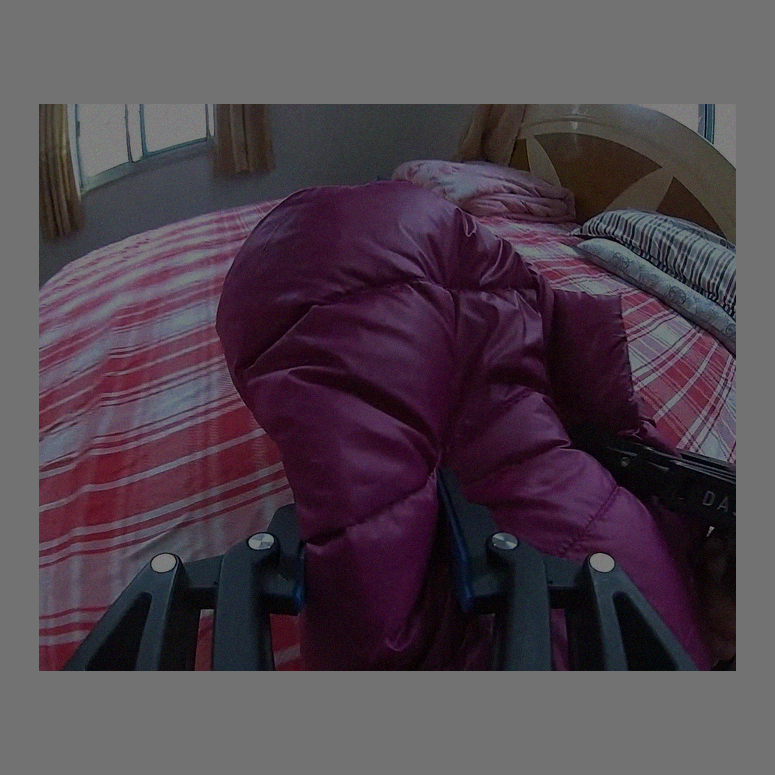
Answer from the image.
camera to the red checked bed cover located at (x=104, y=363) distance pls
~31.5 centimeters
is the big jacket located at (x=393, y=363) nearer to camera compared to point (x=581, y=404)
yes
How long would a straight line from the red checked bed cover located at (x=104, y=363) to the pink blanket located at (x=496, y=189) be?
~106.2 centimeters
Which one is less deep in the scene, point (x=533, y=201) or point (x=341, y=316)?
point (x=341, y=316)
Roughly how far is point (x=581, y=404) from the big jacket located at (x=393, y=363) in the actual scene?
~12.0 centimeters
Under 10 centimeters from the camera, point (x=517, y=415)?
no
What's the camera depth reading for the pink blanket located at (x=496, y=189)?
~86.9 centimeters
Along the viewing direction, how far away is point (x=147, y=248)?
~73.2 centimeters
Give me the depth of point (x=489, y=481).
~12.4 centimeters
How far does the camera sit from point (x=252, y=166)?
~151.6 centimeters
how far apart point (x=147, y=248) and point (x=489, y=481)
~104.8 centimeters
